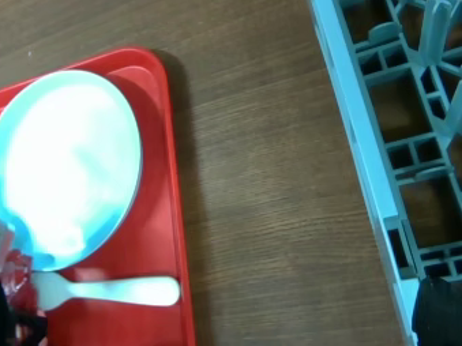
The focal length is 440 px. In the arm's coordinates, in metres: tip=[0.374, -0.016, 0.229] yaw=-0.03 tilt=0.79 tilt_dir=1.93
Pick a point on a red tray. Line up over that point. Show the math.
Red tray: at (116, 341)
Going straight down, the gripper lands at: (331, 276)
Error right in the image ≈ -0.171 m
Error up in the image ≈ -0.053 m
Image right, in the arm's axes = (cos(yaw), sin(yaw)) = (cos(-0.03), sin(-0.03)) = (1.000, -0.030)
Image up, in the arm's axes = (-sin(yaw), cos(yaw)) = (0.030, 1.000)
Move = error right × image right + error up × image up = -0.171 × (1.000, -0.030) + (-0.053) × (0.030, 1.000) = (-0.173, -0.048) m
New position = tip + move = (0.374, -0.016) + (-0.173, -0.048) = (0.201, -0.064) m
Length of the move = √((-0.173)² + (-0.048)²) = 0.180 m
Lined up before the move (within 0.02 m)? 0.180 ≥ 0.02, so no
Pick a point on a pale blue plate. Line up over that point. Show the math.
Pale blue plate: at (62, 157)
Going straight down, the gripper lands at: (331, 276)
Error right in the image ≈ -0.242 m
Error up in the image ≈ 0.106 m
Image right, in the arm's axes = (cos(yaw), sin(yaw)) = (cos(-0.03), sin(-0.03)) = (1.000, -0.030)
Image up, in the arm's axes = (-sin(yaw), cos(yaw)) = (0.030, 1.000)
Move = error right × image right + error up × image up = -0.242 × (1.000, -0.030) + 0.106 × (0.030, 1.000) = (-0.239, 0.113) m
New position = tip + move = (0.374, -0.016) + (-0.239, 0.113) = (0.135, 0.097) m
Length of the move = √((-0.239)² + 0.113²) = 0.264 m
Lined up before the move (within 0.02 m)? 0.264 ≥ 0.02, so no
